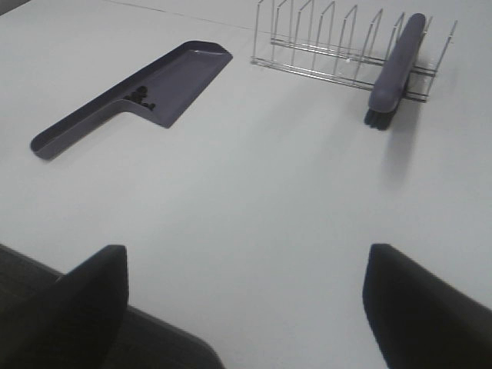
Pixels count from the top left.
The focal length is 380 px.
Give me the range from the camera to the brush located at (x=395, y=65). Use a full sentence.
From the viewpoint of this photo, the brush located at (x=395, y=65) is 46.6 centimeters away.
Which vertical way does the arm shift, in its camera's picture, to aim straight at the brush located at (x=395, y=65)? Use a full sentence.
To point straight at the brush located at (x=395, y=65), the robot's hand shifts in its camera picture up.
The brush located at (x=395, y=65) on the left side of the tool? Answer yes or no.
No.
